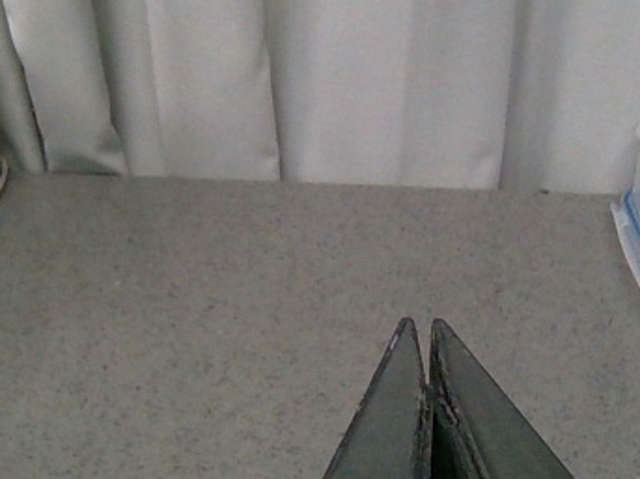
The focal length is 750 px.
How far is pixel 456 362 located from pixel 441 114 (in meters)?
0.532

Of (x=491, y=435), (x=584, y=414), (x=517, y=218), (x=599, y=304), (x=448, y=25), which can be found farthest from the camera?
(x=517, y=218)

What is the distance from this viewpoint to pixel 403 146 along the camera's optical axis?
2.041 feet

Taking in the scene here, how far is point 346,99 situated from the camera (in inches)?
23.79

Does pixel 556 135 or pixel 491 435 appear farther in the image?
pixel 556 135

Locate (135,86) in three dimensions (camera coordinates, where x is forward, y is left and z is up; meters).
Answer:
(0.636, 0.159, 0.132)

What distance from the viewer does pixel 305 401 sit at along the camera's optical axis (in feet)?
1.496

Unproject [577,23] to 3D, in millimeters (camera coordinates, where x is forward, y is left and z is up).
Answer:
(550, -198, 166)

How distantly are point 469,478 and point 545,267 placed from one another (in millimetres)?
501

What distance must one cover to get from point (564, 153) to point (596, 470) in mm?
296

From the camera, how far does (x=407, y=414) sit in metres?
0.081

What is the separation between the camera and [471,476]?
75 millimetres

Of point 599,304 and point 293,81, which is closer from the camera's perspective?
point 599,304

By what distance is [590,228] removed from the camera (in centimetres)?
59.0

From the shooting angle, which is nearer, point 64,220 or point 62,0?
point 62,0

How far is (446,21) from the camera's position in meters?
0.552

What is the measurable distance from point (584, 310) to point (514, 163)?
0.572ft

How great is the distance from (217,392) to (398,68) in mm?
285

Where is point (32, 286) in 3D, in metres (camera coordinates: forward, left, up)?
(0.554, 0.210, -0.033)

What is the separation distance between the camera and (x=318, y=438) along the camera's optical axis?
0.434 m

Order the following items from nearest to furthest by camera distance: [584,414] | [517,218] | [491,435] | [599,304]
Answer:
[491,435]
[584,414]
[599,304]
[517,218]

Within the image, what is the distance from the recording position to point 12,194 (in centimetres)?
65.2

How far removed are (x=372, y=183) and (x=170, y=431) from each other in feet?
0.968
